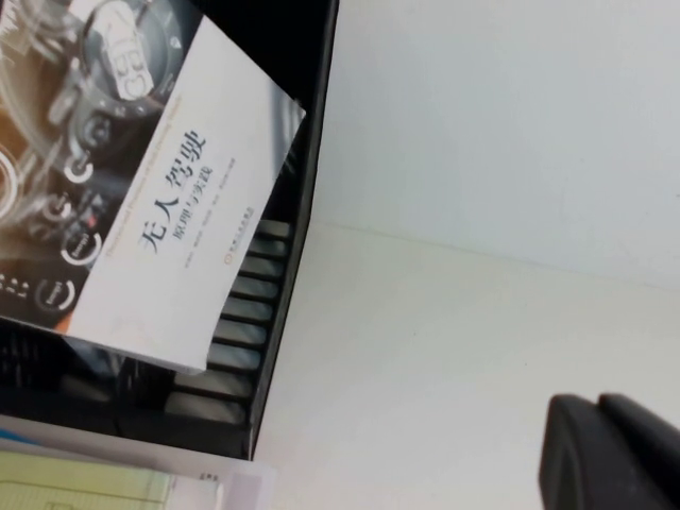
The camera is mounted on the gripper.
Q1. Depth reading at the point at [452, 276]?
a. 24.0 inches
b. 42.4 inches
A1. a

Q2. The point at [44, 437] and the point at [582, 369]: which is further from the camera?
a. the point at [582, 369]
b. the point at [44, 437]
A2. a

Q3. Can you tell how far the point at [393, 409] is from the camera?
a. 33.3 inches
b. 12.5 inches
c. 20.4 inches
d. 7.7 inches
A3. c

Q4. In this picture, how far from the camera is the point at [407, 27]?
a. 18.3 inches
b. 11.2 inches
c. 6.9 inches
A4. a

